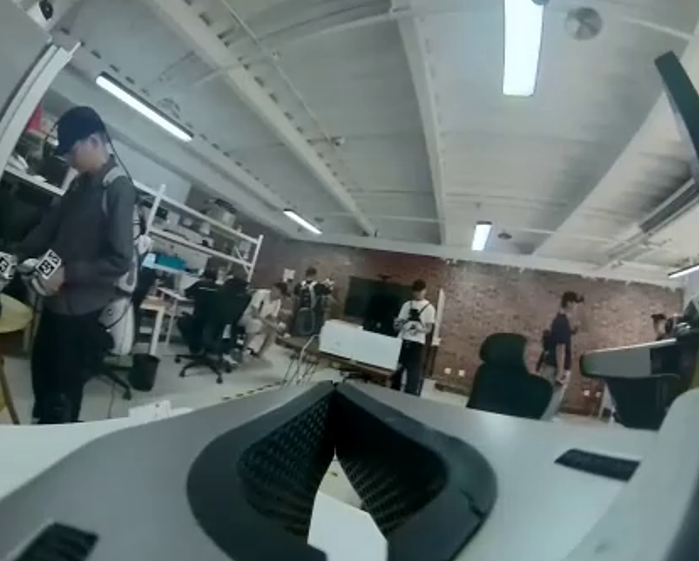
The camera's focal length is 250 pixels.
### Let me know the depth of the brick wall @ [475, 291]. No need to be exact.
15 feet.

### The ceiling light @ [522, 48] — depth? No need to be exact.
3 feet.

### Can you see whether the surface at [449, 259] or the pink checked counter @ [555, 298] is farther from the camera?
I can't spot any pink checked counter.

